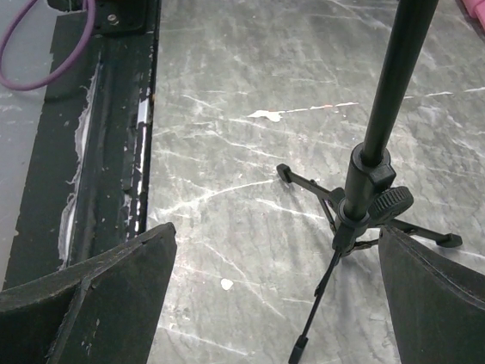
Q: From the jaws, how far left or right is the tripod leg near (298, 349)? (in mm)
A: right by 13
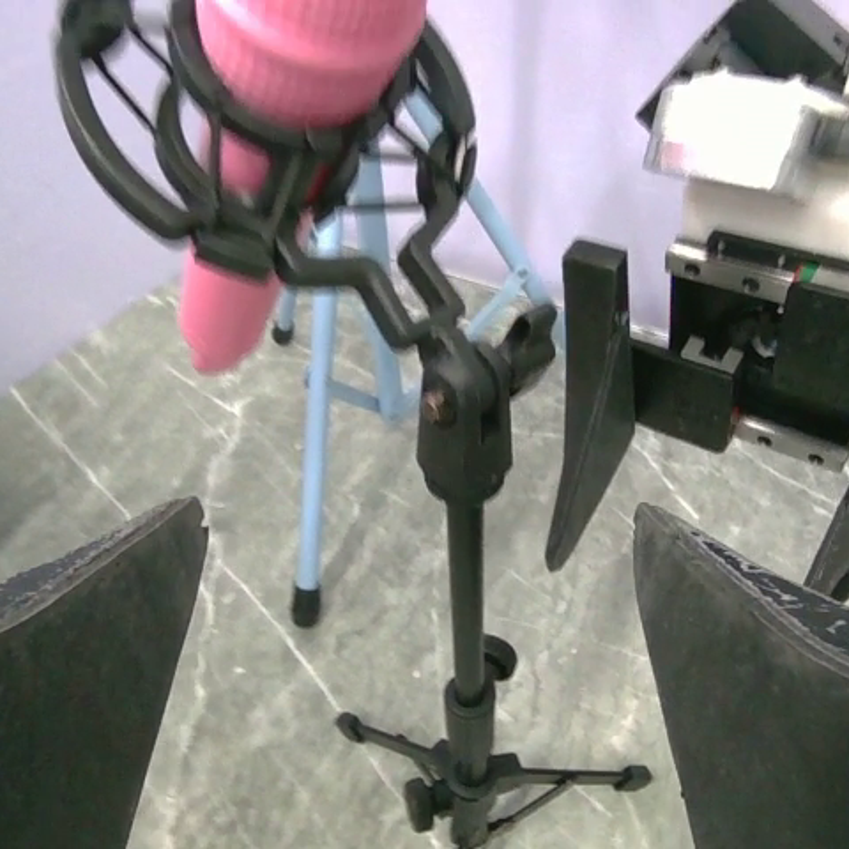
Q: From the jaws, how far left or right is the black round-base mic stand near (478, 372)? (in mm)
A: right by 13
